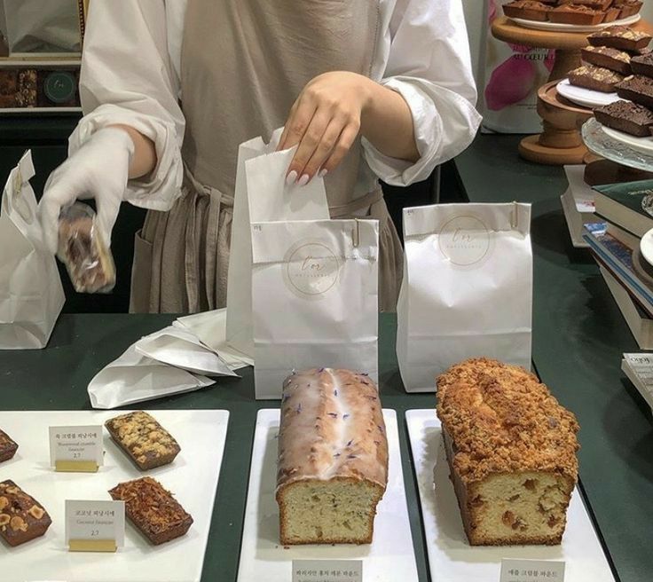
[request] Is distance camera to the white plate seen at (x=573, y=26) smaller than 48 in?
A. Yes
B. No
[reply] B
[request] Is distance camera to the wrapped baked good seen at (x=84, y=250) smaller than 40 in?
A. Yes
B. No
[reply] B
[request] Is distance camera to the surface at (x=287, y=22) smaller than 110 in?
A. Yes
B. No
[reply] A
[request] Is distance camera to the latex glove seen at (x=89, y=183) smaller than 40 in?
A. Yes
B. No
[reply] B
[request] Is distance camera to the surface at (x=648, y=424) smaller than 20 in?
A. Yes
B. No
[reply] B
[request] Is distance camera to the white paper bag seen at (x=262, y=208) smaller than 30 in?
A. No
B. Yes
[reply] A
